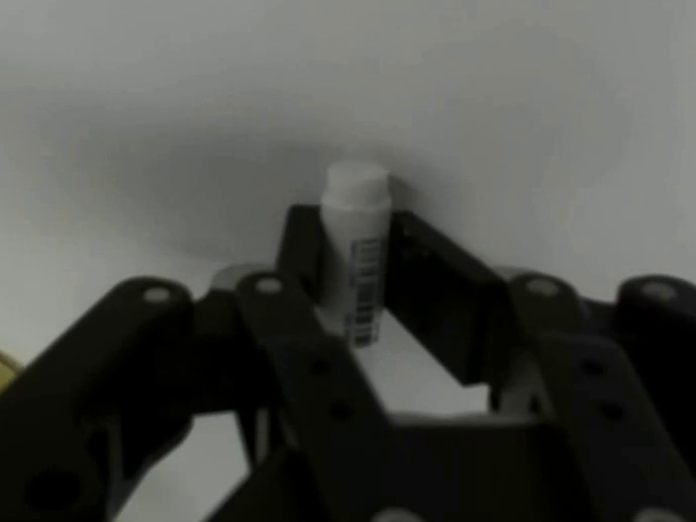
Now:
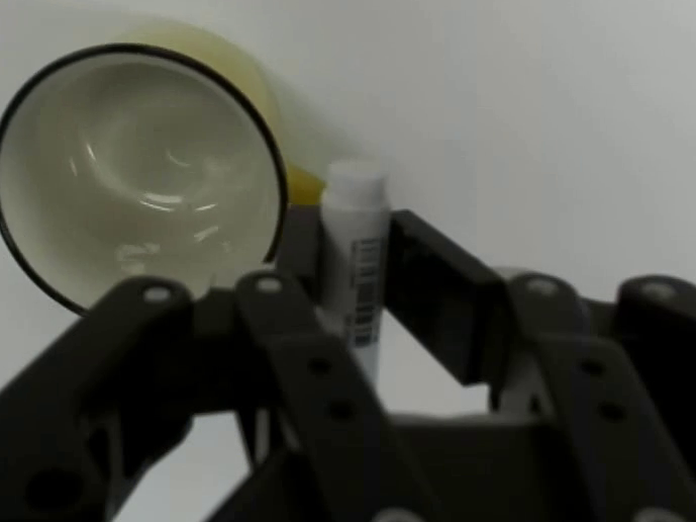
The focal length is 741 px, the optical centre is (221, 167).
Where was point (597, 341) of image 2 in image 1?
on the gripper
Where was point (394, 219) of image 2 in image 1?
on the gripper
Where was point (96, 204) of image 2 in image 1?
out of view
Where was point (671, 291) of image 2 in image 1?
on the gripper
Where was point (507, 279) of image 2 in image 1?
on the gripper
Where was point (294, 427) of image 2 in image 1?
on the gripper
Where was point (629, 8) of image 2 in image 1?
hidden
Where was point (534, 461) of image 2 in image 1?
on the gripper
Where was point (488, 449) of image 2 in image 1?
on the gripper
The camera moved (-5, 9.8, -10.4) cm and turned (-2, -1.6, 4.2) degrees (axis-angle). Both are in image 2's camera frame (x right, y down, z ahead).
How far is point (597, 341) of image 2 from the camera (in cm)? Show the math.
Match in image 1: it moves with the camera, so can't triangulate
Depth ≈ 10.2 cm
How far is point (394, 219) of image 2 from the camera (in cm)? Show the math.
Match in image 1: it moves with the camera, so can't triangulate
Depth ≈ 15.7 cm
